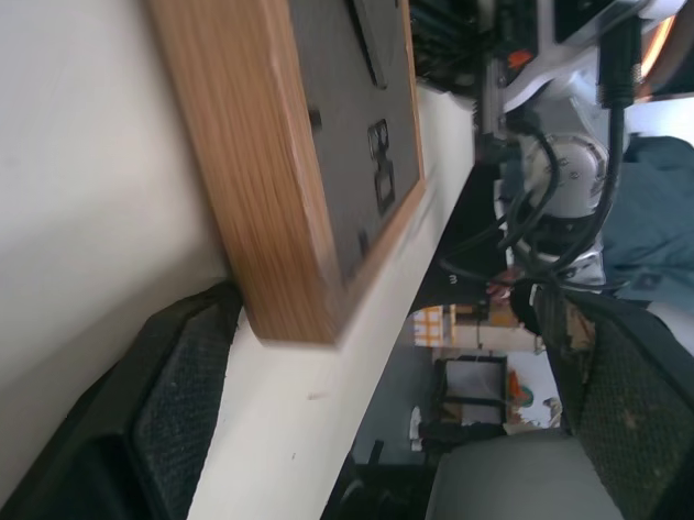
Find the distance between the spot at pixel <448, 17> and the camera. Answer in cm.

20.0cm

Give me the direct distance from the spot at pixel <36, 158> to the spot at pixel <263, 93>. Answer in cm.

3.7cm

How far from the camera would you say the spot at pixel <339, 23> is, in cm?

10.4cm

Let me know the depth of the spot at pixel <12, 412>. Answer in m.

0.064m

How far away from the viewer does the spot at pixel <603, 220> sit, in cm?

19.8cm

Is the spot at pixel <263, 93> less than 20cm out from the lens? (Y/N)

Y

